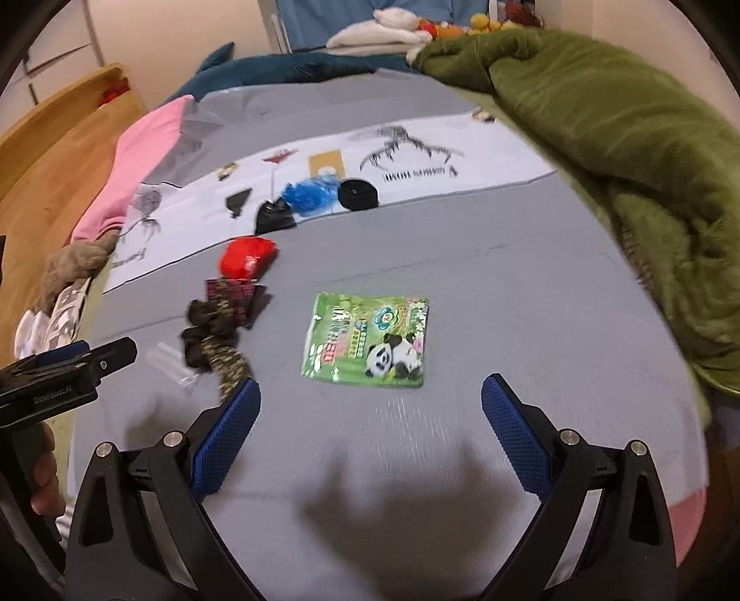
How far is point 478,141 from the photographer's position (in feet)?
1.52

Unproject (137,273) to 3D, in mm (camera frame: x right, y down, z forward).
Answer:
(-437, -56, 399)

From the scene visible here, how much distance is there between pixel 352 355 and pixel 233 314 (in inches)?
5.59

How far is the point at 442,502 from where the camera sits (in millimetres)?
184

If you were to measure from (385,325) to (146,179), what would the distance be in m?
0.73

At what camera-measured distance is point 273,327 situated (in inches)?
11.81

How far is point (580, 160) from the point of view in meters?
0.34

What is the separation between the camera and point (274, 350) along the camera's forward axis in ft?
0.93

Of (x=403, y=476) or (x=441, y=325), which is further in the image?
(x=441, y=325)

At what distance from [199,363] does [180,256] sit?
9.15 inches

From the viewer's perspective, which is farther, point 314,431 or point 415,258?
point 415,258

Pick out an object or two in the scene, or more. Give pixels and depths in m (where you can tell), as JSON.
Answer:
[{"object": "wooden headboard", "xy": [55, 153]}, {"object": "green panda snack bag", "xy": [367, 340], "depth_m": 0.276}, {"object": "green blanket", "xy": [624, 162]}]

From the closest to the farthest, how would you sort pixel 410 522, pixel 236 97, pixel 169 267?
pixel 410 522 → pixel 169 267 → pixel 236 97

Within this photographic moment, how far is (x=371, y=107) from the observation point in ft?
2.06

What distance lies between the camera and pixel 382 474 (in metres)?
0.20

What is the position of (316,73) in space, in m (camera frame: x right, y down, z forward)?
(-0.206, -0.880, 0.810)

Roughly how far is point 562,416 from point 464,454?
9.9 cm

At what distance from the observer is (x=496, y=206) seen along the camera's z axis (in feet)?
1.18
